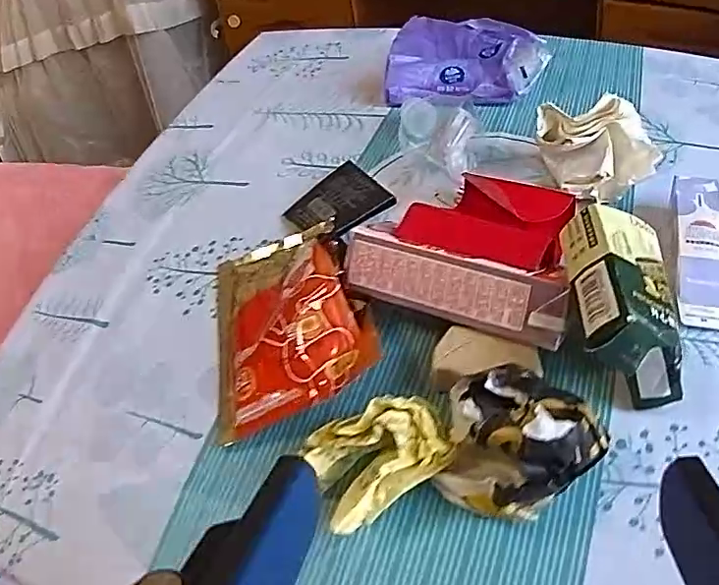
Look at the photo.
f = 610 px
Q: Need depth of the green carton at pixel (625,298) from the camera. In m, please.
A: 0.262 m
Q: Which sits in front relative to the camera, the orange foil packet at pixel (290,337) or the crumpled yellow wrapper at pixel (380,460)?
A: the crumpled yellow wrapper
Q: How distant is the pink box at pixel (458,281) from the green carton at pixel (625,298)? In m, please.
A: 0.099 m
Q: If I'm looking through this camera, how far away is the pink box at pixel (458,281)? In m, please.
A: 0.333 m
Q: Is distance camera to pixel (483,108) smaller than 1 m? Yes or no?
A: yes
Q: Pixel (374,207): more than 1.1 m from the lens or not? Yes or no?
A: no
Q: depth check: the crumpled black-and-gold wrapper at pixel (526,438) beyond pixel (129,89)? Yes or no?
A: no
Q: Is pixel (40,401) nearer to the point the photo was taken from than pixel (661,60)? Yes or no?
A: yes
